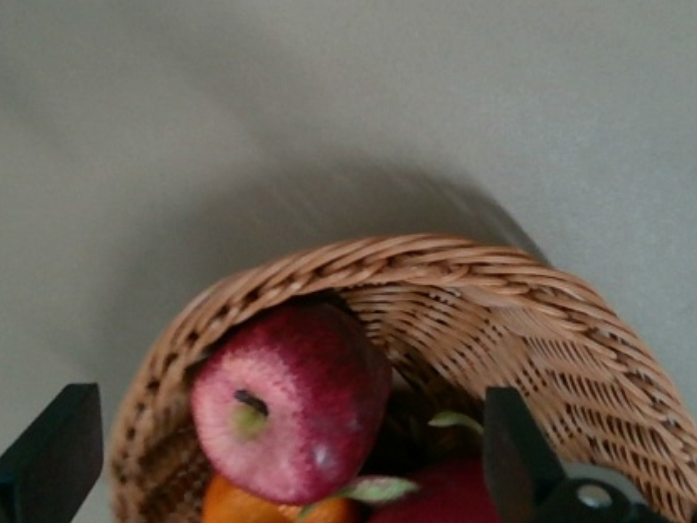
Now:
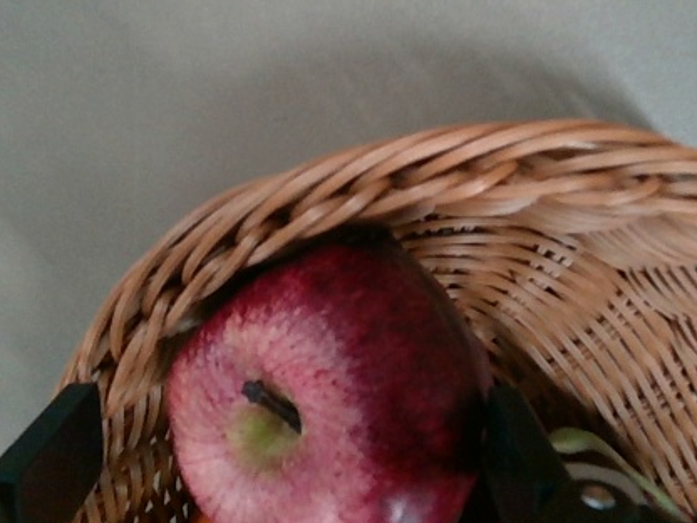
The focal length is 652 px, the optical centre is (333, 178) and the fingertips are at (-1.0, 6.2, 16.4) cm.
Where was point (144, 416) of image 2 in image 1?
[176, 414]
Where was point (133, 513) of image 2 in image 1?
[170, 477]
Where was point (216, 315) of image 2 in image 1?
[218, 352]
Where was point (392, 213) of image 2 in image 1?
[320, 288]
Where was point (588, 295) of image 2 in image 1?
[467, 324]
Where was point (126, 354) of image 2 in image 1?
[165, 377]
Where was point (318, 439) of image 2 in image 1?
[276, 420]
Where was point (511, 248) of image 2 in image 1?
[412, 295]
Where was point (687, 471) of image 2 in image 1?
[548, 438]
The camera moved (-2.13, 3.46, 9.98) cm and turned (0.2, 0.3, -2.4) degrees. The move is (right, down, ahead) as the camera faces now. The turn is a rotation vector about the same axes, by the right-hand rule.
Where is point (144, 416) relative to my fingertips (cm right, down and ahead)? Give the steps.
Same point in image 1: (176, 414)
Lens distortion: small
Corrected for the turn = (176, 414) rotated by (-0.2, -0.3, 2.4) degrees = (162, 410)
Shift in x = 162 - 144 = 18 px
Pixels from centre = 162 - 333 = -171 px
Depth = (focal length * move right - pixels from centre * move ahead) / shift = (652 * (-2.13) - (-171) * 9.98) / 18 = (-1388.76 - (-1706.58)) / 18 = 317.82 / 18 = 17.7 cm
Right of the camera = (x - centre x) * depth / focal length = (144 - 333) * 17.7 / 652 = -5.1 cm
Down from the camera = (y - centre y) * depth / focal length = (416 - 178) * 17.7 / 652 = 6.5 cm
From the fingertips = (right, down, depth) - fingertips = (-5.1, 6.5, 17.7) - (-1.0, 6.2, 16.4) = (-4.1, 0.3, 1.3) cm
Between the fingers? maybe
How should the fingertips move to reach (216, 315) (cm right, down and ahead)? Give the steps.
Same point in image 1: (218, 352)
Lens distortion: small
Corrected for the turn = (218, 352) rotated by (-0.2, -0.3, 2.4) degrees = (207, 350)
Shift in y = 350 - 315 = 35 px
Pixels from centre = 350 - 178 = 172 px
Depth = (focal length * move down - pixels from centre * move ahead) / shift = (652 * 3.46 - 172 * 9.98) / 35 = (2255.92 - 1716.56) / 35 = 539.36 / 35 = 15.4 cm
Right of the camera = (x - centre x) * depth / focal length = (216 - 333) * 15.4 / 652 = -2.8 cm
Down from the camera = (y - centre y) * depth / focal length = (315 - 178) * 15.4 / 652 = 3.2 cm
From the fingertips = (right, down, depth) - fingertips = (-2.8, 3.2, 15.4) - (-1.0, 6.2, 16.4) = (-1.8, -3.0, -1.0) cm
Between the fingers? no
